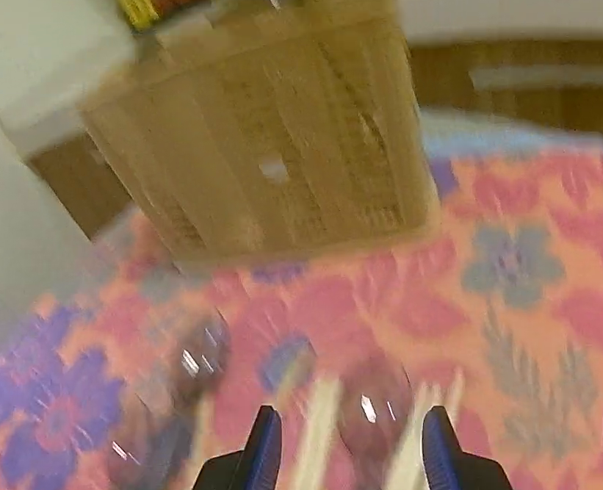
Depth estimate for the holder at (x=269, y=145), please.
23.3 centimetres

Is the point at (x=483, y=235) or the spoon at (x=369, y=415) the nearer one?
the spoon at (x=369, y=415)

What distance separates the point at (x=404, y=478) from the camera?
16.6 centimetres

